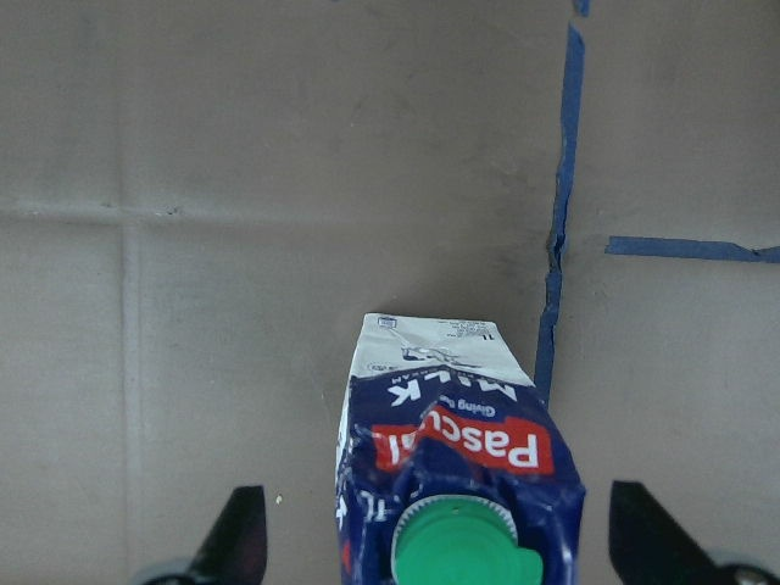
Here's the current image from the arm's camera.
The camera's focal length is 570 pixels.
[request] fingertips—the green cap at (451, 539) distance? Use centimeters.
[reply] 2.6 centimeters
